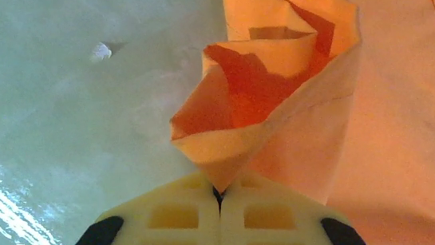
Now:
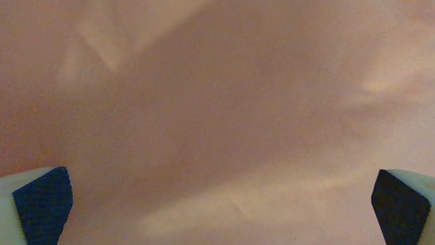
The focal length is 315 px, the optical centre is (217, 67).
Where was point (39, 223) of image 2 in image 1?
on the gripper
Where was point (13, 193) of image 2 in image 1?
on the gripper
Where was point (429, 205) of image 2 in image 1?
on the gripper
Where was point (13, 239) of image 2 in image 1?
on the gripper
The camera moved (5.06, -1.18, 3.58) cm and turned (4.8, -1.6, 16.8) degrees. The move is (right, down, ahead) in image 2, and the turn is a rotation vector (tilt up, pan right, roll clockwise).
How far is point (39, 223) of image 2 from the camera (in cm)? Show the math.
Same point in image 1: it moves with the camera, so can't triangulate
Estimated depth ≈ 8.3 cm
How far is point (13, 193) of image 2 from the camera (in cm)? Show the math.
Same point in image 1: it moves with the camera, so can't triangulate
Estimated depth ≈ 7.4 cm
